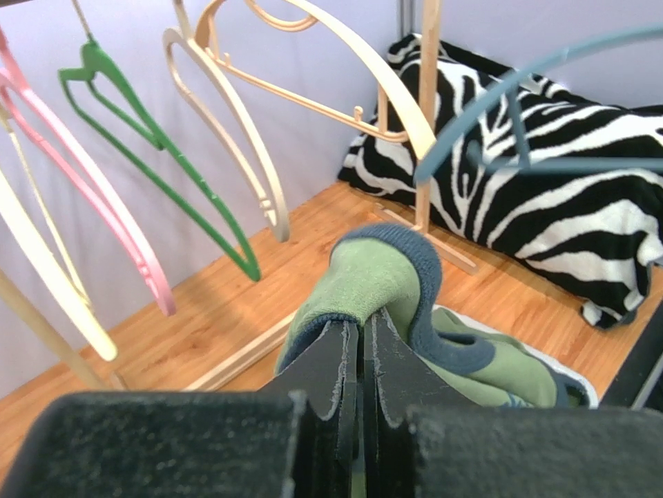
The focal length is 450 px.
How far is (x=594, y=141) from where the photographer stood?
0.690 m

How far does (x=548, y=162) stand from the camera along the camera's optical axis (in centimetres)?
71.4

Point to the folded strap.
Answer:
[383, 281]

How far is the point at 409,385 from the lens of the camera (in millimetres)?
78

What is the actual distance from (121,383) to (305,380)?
0.750 metres

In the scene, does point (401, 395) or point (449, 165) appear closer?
point (401, 395)

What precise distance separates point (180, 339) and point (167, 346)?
0.023 m

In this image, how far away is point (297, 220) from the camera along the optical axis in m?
1.005

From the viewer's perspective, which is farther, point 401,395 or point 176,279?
point 176,279

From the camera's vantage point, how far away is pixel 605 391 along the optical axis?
0.640 meters

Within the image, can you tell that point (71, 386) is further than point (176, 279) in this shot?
No

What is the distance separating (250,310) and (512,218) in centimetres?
50.0

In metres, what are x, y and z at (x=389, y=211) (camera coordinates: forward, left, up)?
(0.957, -0.125, 0.080)

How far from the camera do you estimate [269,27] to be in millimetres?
791

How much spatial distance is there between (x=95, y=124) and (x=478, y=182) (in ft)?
2.042

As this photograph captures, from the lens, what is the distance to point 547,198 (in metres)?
0.721

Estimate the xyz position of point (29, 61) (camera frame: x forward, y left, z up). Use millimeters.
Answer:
(586, 376, 234)

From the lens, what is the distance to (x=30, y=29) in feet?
1.879
